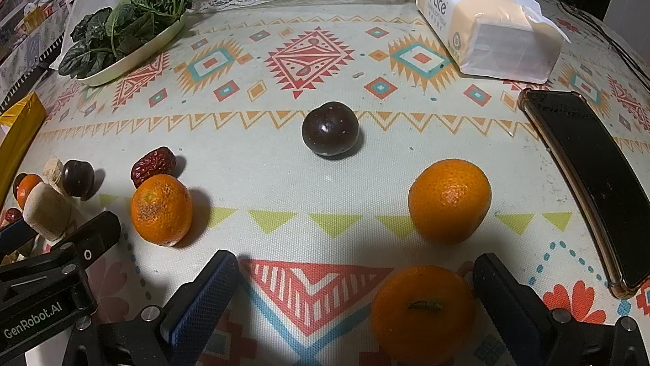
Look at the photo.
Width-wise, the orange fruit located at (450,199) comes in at 35 mm.
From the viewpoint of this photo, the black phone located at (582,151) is 140 mm away.
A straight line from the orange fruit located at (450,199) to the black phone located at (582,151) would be 123 mm long.
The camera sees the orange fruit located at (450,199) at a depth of 100 mm.
